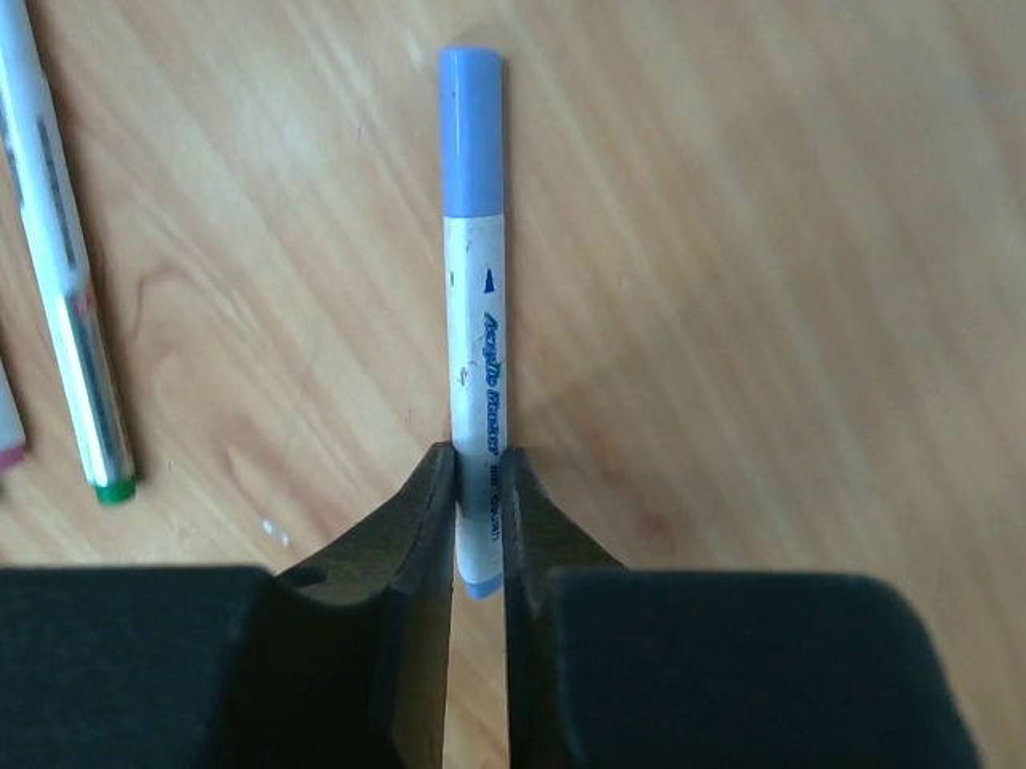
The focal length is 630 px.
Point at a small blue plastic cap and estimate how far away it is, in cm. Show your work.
Pixel: (468, 71)
Opposite edges: (468, 46), (472, 215)
Size in the image = sqrt((472 - 468)**2 + (215 - 46)**2) = 169 px
Actual size ~ 3.0 cm
Depth = focal length * actual size / size in the image = 630 * 3.0 / 169 = 11.2 cm
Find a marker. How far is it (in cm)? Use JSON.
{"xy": [34, 148], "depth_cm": 12.8}
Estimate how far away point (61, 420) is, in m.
0.160
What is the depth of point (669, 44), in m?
0.117
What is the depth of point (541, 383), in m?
0.144
